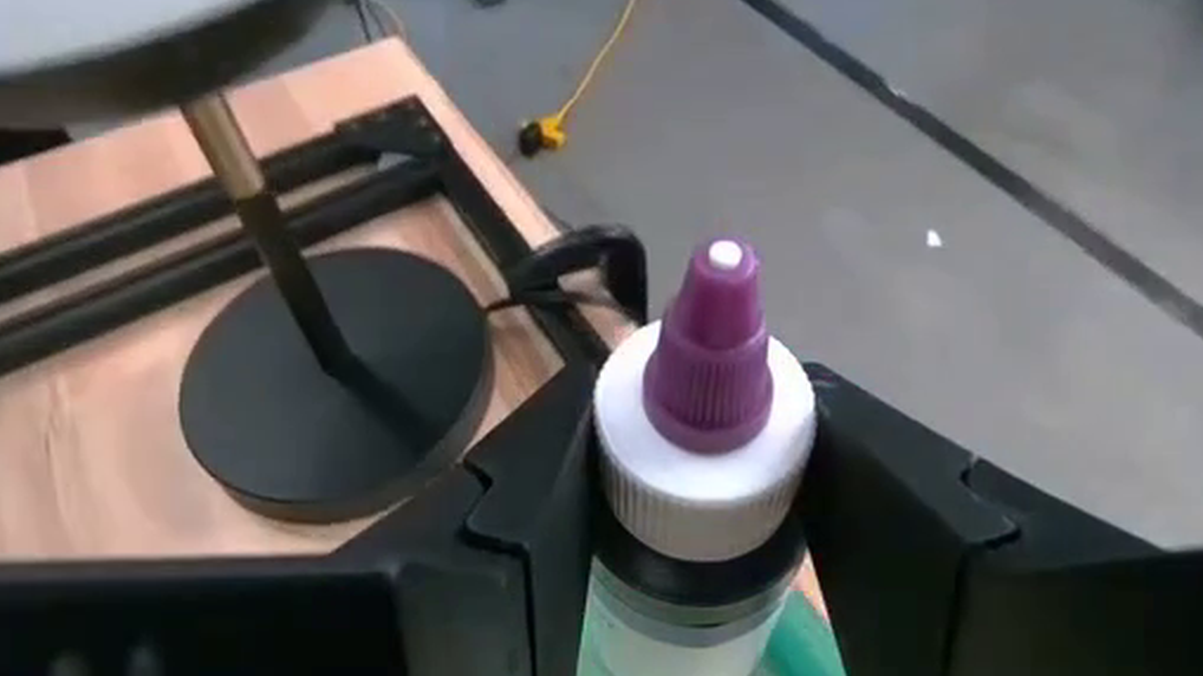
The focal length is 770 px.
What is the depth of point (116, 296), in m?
0.446
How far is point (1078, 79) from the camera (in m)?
2.022
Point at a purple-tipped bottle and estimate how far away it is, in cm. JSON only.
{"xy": [705, 367], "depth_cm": 7.9}
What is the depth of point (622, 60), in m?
2.048
